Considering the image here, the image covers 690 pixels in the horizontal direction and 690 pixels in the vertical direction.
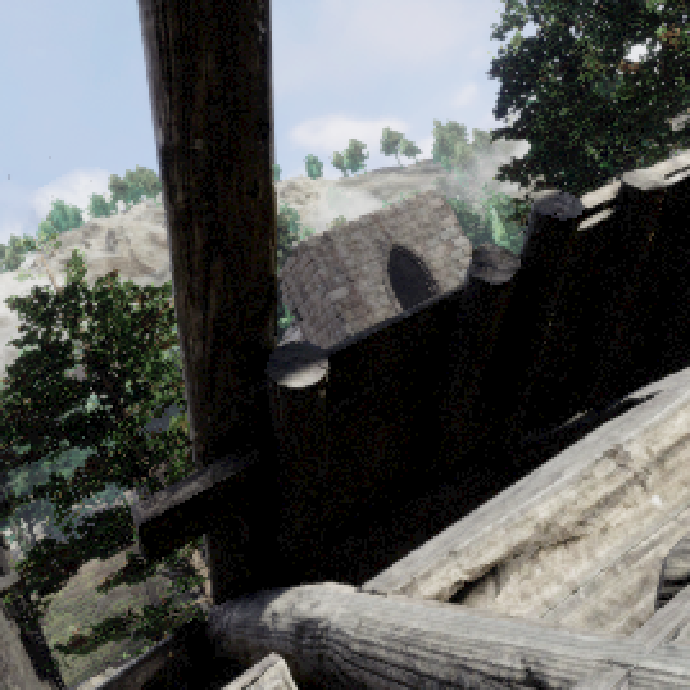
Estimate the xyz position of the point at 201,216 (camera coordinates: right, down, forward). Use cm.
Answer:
(-57, -54, 339)

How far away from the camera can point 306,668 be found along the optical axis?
12.5 ft

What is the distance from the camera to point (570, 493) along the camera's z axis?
3.66 metres

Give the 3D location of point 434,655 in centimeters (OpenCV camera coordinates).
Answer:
(26, 82, 246)

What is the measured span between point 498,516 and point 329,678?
88cm

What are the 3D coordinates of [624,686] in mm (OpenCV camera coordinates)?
(536, 622, 1652)

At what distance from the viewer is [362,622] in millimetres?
3144

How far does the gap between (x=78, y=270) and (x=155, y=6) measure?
48.9 ft

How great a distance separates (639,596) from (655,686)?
85.4 inches

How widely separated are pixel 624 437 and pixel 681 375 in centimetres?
100

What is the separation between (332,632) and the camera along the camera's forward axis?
134 inches

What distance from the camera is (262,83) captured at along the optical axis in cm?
309

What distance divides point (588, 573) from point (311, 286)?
26545 mm

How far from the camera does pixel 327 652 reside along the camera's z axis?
341 centimetres

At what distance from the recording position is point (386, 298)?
29258 millimetres

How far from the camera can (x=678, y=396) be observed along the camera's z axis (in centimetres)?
395

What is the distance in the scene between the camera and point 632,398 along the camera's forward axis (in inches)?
185

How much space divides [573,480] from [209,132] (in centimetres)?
213
